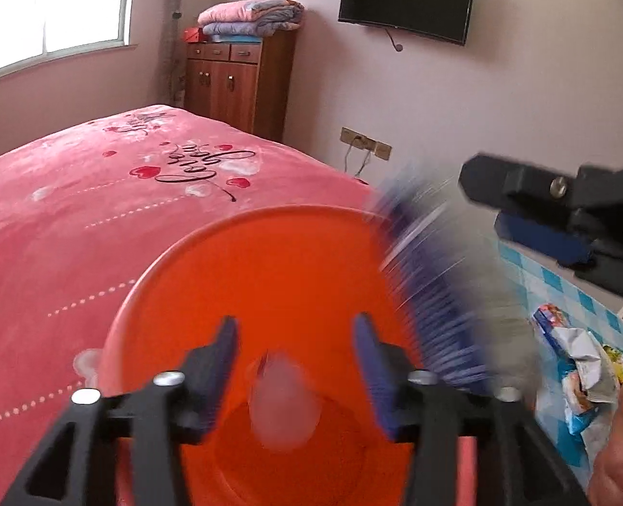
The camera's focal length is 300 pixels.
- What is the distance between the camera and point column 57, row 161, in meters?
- 0.694m
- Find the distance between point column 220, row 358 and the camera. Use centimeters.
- 9.0cm
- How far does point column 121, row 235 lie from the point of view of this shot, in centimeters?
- 48.3cm
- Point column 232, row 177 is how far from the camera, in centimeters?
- 71.0cm
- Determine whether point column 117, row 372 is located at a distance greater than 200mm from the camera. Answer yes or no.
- no
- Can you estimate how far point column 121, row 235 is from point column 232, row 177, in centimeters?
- 32.2cm
